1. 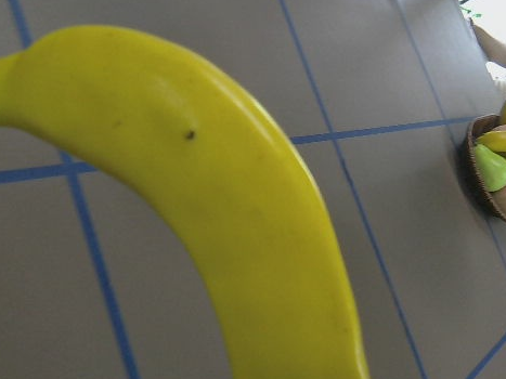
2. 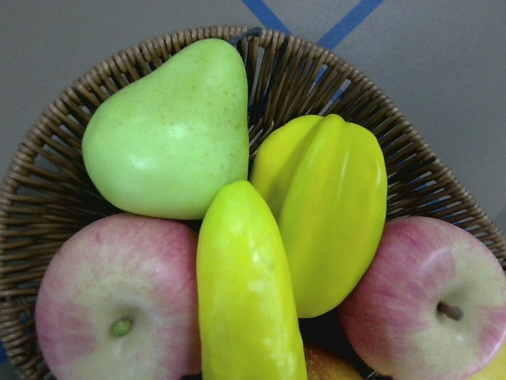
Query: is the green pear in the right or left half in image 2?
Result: Left.
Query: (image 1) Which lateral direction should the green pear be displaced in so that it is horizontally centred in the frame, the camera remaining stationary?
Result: Left.
